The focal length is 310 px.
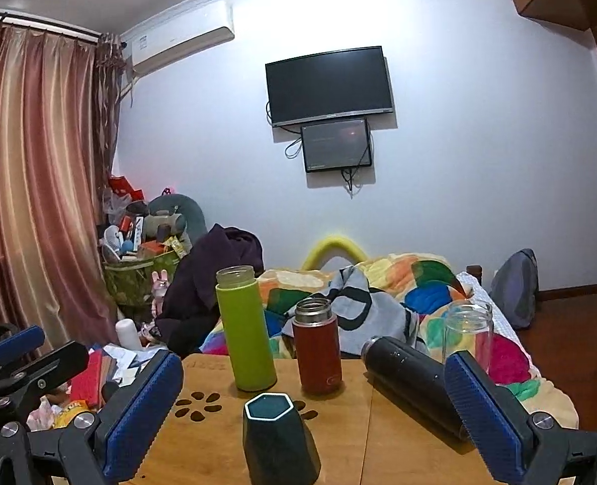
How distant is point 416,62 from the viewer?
5.199 feet

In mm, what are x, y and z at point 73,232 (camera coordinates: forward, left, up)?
(1635, 1457, 96)

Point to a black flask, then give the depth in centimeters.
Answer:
[411, 390], 31.5 centimeters

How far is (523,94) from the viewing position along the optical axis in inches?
56.76

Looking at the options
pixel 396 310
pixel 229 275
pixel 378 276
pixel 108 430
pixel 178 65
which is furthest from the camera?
pixel 178 65

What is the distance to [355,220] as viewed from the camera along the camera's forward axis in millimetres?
1894

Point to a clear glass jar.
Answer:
[467, 331]

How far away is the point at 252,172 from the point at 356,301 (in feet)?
4.771

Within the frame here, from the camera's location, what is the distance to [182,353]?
901 mm

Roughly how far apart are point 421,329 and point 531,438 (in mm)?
698

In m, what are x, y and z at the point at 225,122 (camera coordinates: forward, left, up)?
(1.948, 0.495, 0.814)

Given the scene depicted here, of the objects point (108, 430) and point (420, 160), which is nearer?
point (108, 430)

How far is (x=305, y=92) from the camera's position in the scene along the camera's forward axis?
1.730 meters

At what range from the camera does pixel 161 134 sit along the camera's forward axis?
207.4 centimetres

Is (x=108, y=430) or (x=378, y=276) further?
(x=378, y=276)

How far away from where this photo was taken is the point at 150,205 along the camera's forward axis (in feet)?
6.884

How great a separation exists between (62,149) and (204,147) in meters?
1.032

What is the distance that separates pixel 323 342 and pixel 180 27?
2342 millimetres

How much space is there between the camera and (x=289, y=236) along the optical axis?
2.019 meters
